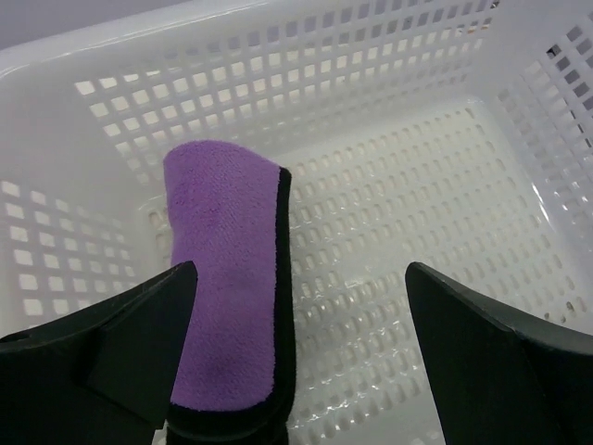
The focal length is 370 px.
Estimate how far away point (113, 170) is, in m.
0.217
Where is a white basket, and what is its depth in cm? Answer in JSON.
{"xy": [429, 124], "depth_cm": 27.7}
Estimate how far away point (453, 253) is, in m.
0.250
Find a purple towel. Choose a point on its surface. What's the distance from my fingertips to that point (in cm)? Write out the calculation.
Where the fingertips would meet: at (300, 272), depth ≈ 14.9 cm
Purple towel: at (220, 185), depth ≈ 18.6 cm
Forward = object depth - fingertip depth = 18.6 - 14.9 = 3.7 cm
Right of the fingertips ≈ -4.1 cm
Down from the fingertips ≈ -4.0 cm
Distance = √(forward² + right² + down²) = √(3.7² + (-4.1)² + (-4.0)²) = 6.8 cm
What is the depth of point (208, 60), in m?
0.188
